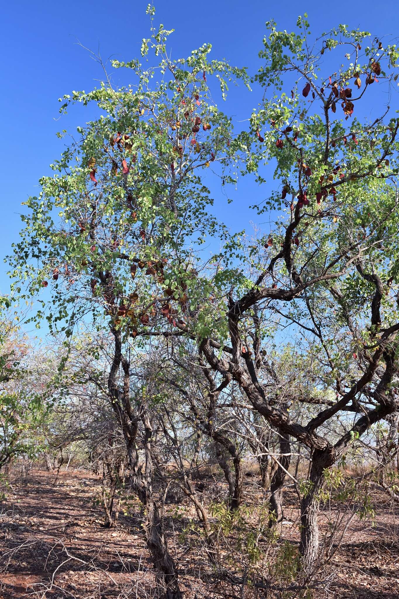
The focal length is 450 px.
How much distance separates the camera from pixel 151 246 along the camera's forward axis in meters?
5.80

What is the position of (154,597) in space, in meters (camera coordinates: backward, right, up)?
(-6.34, -0.63, -4.21)

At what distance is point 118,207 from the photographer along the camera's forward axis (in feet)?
25.9

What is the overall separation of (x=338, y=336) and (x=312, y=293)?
47.9 inches

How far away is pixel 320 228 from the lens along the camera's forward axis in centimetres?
1068

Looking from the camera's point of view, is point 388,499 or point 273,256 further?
point 388,499

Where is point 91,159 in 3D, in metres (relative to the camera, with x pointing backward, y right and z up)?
(-7.30, -1.75, 2.28)

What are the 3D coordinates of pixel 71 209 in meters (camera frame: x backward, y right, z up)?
(-7.10, -2.03, 1.42)

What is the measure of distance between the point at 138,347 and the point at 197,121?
13.5ft

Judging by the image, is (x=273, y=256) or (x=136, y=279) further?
(x=273, y=256)

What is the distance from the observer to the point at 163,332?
7676 mm

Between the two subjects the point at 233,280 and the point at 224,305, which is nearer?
the point at 224,305

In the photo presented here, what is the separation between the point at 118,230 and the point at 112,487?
21.9 ft

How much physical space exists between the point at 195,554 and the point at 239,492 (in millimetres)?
2471

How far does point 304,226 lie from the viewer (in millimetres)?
7820

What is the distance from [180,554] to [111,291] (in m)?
5.78

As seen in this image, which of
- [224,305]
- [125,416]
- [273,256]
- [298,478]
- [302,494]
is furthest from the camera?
[298,478]

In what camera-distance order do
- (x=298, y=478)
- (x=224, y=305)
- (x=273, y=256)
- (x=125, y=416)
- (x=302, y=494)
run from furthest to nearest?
(x=298, y=478), (x=273, y=256), (x=125, y=416), (x=302, y=494), (x=224, y=305)

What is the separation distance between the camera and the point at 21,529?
12.6 metres

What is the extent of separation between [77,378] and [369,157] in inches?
278

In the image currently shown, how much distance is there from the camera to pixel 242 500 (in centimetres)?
1038

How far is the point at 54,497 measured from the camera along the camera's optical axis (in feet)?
54.8

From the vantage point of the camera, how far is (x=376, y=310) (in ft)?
28.5
